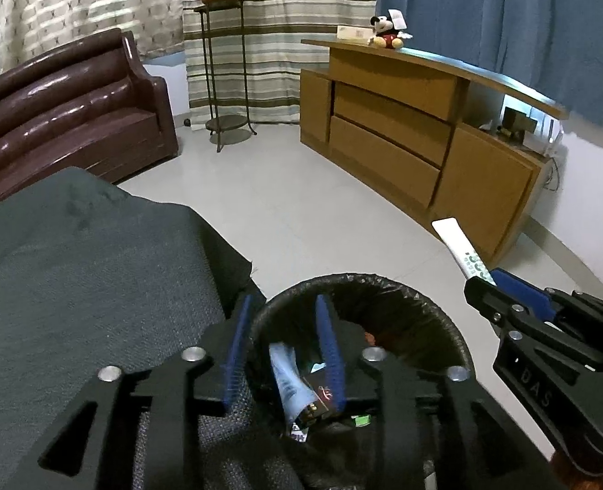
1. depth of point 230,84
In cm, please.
164.7 centimeters
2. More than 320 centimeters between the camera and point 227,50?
No
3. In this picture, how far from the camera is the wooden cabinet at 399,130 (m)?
0.990 meters
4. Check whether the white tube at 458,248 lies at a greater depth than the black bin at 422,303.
No
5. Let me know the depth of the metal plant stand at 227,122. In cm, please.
166.4 centimeters
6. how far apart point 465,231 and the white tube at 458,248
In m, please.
0.898 meters
